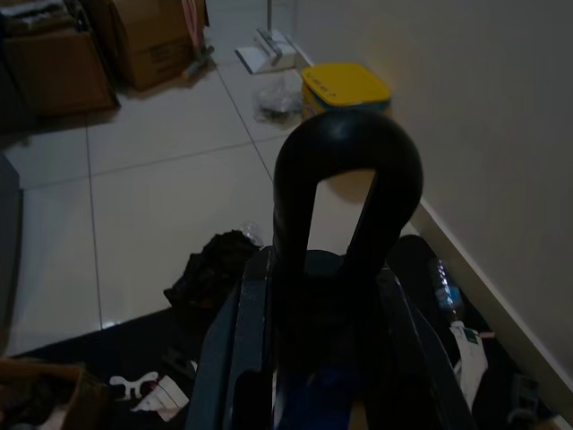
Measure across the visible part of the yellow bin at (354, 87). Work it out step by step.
Actual size ≈ 22.3 cm
Edge pixels: (302, 92), (385, 85)
Size in the image = sqrt((385 - 302)^2 + (92 - 85)^2) = 83 px
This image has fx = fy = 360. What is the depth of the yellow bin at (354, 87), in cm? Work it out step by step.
Distance from the camera = focal length * actual size / size in the image = 360 * 22.3 / 83 = 96.7 cm
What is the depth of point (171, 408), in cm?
66.8
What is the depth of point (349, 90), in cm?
91.6
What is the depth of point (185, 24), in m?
1.228
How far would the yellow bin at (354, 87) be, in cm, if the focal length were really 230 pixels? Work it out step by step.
Distance from the camera = focal length * actual size / size in the image = 230 * 22.3 / 83 = 61.8 cm
